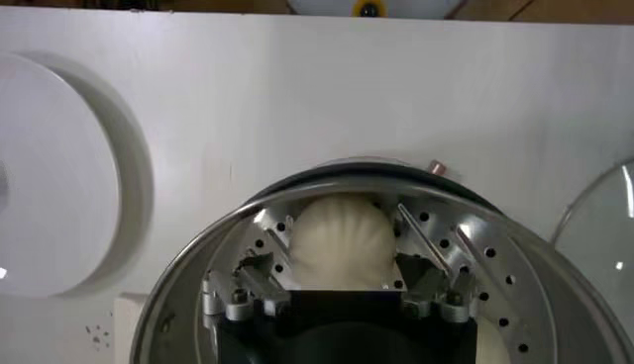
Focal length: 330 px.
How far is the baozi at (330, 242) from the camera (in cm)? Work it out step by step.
Physical span ≈ 7.6 cm
Edge pixels: (291, 242), (395, 242)
Span in pixels = 395 - 291 = 104 px
Depth = focal length × physical span / span in pixels = 330 × 7.6 / 104 = 24.1 cm
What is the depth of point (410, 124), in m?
0.37
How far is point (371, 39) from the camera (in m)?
0.36
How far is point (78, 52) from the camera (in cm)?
40.8
